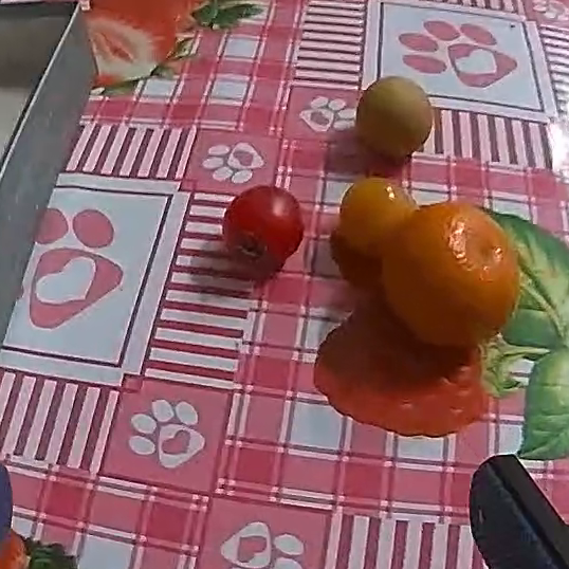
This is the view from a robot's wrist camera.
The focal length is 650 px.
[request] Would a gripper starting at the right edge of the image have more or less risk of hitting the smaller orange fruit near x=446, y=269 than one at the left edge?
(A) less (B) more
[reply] B
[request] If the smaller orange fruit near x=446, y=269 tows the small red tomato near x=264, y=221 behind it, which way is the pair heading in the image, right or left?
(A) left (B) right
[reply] B
